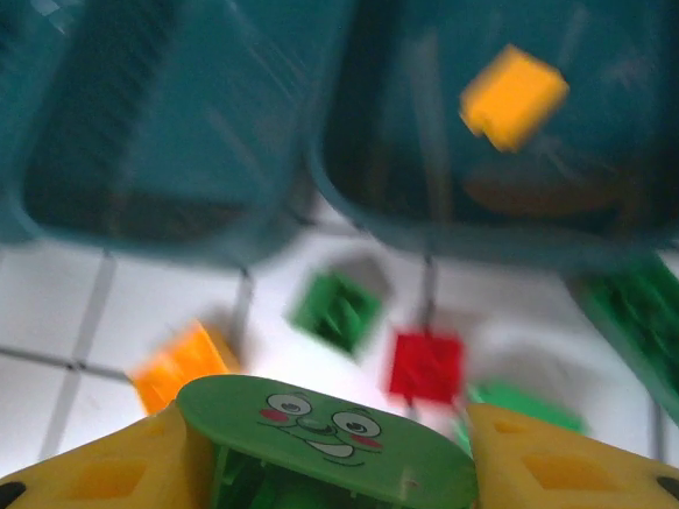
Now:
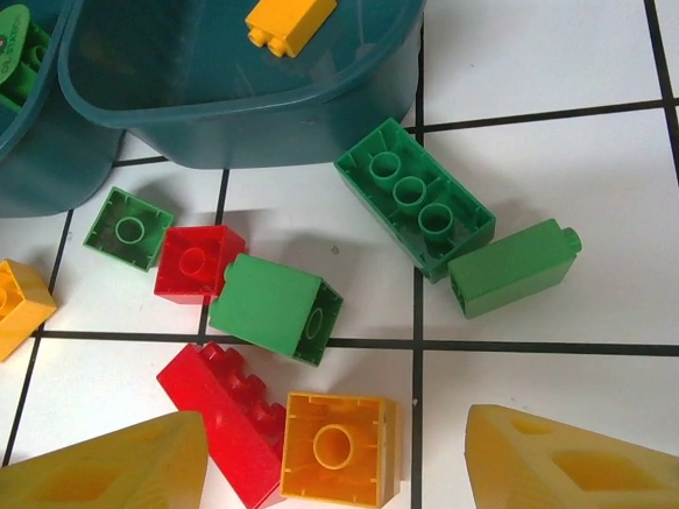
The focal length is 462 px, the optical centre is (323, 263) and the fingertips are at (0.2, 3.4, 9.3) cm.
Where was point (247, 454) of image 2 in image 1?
out of view
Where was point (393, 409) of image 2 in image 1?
out of view
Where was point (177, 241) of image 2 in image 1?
[408, 346]
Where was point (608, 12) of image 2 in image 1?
out of view
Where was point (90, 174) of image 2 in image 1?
[280, 237]
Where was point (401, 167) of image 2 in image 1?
[664, 307]
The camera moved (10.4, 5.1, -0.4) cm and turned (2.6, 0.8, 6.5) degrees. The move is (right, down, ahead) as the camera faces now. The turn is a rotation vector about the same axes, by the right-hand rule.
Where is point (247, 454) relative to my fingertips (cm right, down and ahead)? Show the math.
Match in image 1: out of view, so can't triangulate
Depth ~ 15.9 cm
Right of the camera = (x - centre x) * depth / focal length = (247 - 323) * 15.9 / 462 = -2.6 cm
Down from the camera = (y - centre y) * depth / focal length = (454 - 263) * 15.9 / 462 = 6.6 cm
From the fingertips = (right, down, depth) - fingertips = (-2.6, 6.6, 15.9) - (0.2, 3.4, 9.3) = (-2.8, 3.2, 6.6) cm
Between the fingers? no
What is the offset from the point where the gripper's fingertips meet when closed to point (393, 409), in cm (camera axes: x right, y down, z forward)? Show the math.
Match in image 1: out of view, so can't triangulate
Depth ~ 15.8 cm
Right of the camera = (x - centre x) * depth / focal length = (393 - 323) * 15.8 / 462 = 2.4 cm
Down from the camera = (y - centre y) * depth / focal length = (409 - 263) * 15.8 / 462 = 5.0 cm
From the fingertips = (right, down, depth) - fingertips = (2.4, 5.0, 15.8) - (0.2, 3.4, 9.3) = (2.2, 1.6, 6.5) cm
Between the fingers? no
